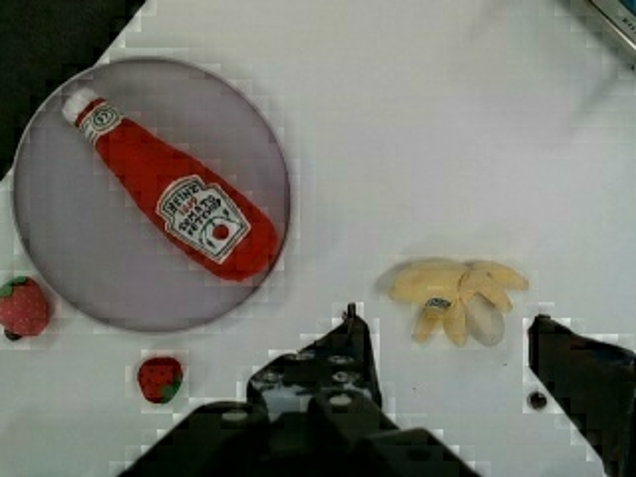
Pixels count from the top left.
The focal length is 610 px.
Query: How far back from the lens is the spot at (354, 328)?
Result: 148 mm.
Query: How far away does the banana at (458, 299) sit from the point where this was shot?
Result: 564 mm.
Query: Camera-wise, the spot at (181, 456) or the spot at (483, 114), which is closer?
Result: The spot at (181, 456).
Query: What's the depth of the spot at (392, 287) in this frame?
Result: 570 mm.
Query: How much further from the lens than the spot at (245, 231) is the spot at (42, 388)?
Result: 80 mm.
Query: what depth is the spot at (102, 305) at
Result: 559 mm.
